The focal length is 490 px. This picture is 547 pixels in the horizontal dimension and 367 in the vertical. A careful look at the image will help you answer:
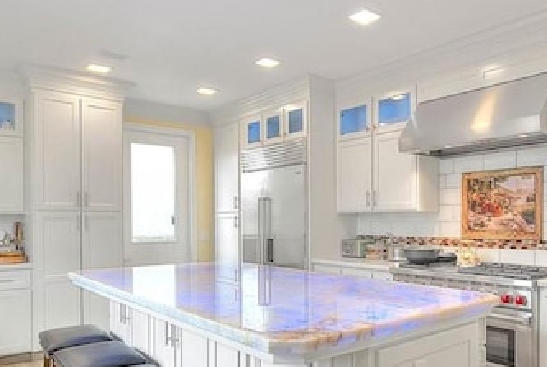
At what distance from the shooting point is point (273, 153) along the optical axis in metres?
5.54

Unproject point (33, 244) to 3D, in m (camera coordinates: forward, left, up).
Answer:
(5.07, 2.24, -0.61)

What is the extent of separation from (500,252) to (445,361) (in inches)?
93.0

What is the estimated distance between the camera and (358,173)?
4.88 m

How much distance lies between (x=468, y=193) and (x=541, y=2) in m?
1.62

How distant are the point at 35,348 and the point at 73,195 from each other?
5.01 feet

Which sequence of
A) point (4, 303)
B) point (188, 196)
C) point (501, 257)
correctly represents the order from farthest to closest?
point (188, 196)
point (4, 303)
point (501, 257)

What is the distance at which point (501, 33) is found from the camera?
11.8ft

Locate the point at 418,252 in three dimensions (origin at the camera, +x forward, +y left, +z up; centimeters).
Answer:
(397, -124, -59)

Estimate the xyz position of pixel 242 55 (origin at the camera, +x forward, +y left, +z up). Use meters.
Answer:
(4.54, 0.23, 1.11)

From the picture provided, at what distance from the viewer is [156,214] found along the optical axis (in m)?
6.47

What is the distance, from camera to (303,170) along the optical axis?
5096 millimetres

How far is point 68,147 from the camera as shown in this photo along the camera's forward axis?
5365 millimetres

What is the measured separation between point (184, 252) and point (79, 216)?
1.58m

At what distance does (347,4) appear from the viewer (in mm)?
3419

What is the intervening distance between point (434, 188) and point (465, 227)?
0.49 meters

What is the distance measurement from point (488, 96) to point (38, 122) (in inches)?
165

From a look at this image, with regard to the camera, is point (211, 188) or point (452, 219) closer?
point (452, 219)

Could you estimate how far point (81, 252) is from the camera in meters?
5.30

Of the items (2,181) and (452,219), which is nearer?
(452,219)

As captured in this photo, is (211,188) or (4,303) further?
(211,188)

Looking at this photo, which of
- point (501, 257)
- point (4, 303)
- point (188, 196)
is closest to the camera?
point (501, 257)

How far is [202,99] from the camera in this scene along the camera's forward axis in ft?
20.5
